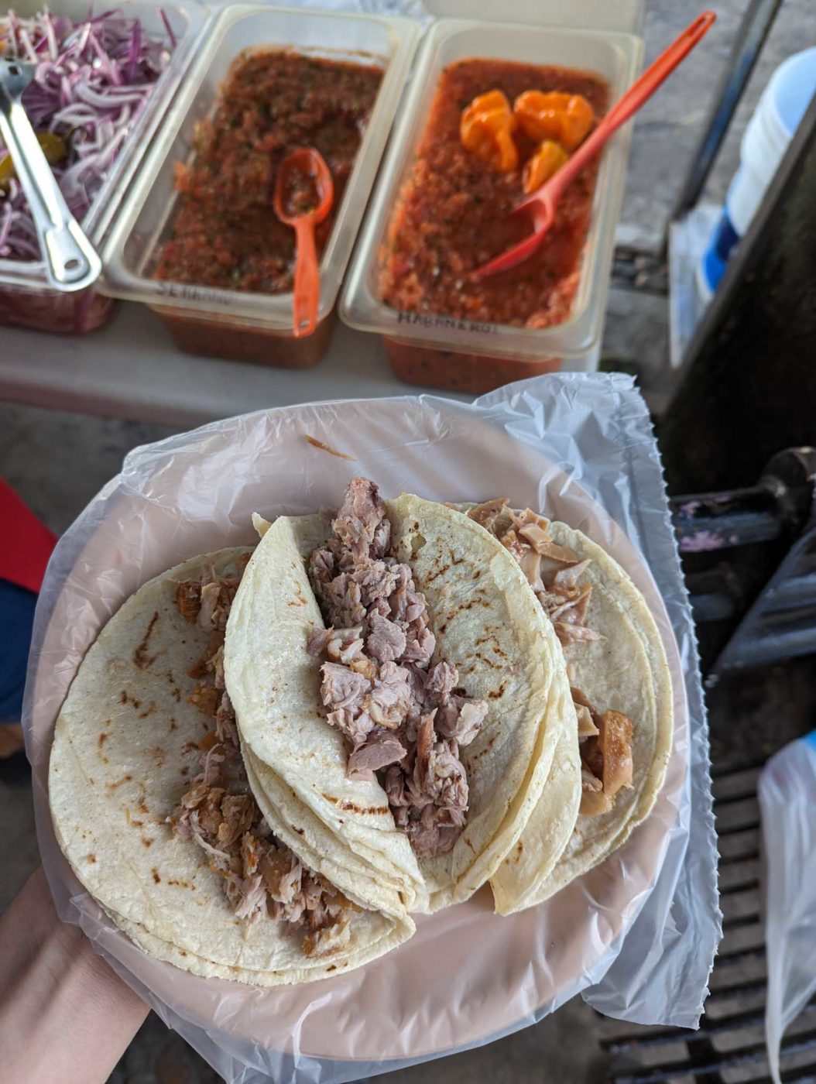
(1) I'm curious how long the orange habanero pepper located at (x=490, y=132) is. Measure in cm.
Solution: 4.6 centimetres.
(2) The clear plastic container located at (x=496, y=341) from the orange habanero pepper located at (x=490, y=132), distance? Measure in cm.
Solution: 14.8 centimetres.
